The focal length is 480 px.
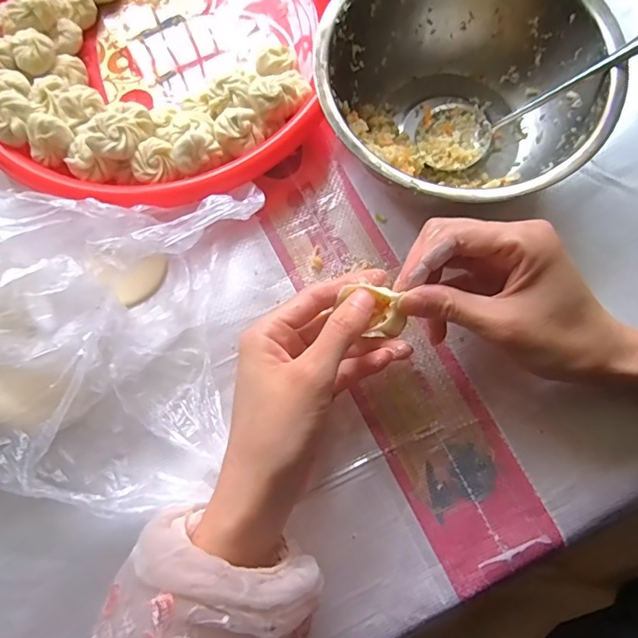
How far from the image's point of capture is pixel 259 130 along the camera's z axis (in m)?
0.339

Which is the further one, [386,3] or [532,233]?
[386,3]

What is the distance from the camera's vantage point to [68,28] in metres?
0.388

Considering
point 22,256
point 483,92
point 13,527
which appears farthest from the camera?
point 483,92

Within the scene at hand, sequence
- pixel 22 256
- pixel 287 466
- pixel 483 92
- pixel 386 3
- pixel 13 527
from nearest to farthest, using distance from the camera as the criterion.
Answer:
pixel 287 466 → pixel 22 256 → pixel 13 527 → pixel 386 3 → pixel 483 92

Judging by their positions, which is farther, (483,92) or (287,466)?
(483,92)

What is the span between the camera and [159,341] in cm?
32.3

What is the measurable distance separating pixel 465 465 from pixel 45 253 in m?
0.280

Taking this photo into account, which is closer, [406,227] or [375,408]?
[375,408]

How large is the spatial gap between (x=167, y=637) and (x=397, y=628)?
0.141 meters

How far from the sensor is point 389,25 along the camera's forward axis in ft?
1.151

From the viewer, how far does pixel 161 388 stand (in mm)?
320

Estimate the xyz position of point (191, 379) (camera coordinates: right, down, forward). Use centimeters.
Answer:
(-8.3, 4.1, 31.7)

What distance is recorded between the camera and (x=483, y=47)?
1.191ft

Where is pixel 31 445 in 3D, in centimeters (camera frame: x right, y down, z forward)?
(-15.5, 6.9, 26.2)

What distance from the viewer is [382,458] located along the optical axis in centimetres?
30.1

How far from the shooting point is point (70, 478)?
300 mm

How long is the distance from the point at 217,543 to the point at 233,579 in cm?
2.0

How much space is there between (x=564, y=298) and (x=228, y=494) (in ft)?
0.640

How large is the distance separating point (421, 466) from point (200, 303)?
183mm

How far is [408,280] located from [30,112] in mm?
288

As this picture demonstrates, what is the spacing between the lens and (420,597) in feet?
0.911

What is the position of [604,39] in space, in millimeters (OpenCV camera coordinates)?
(178, -174, 294)
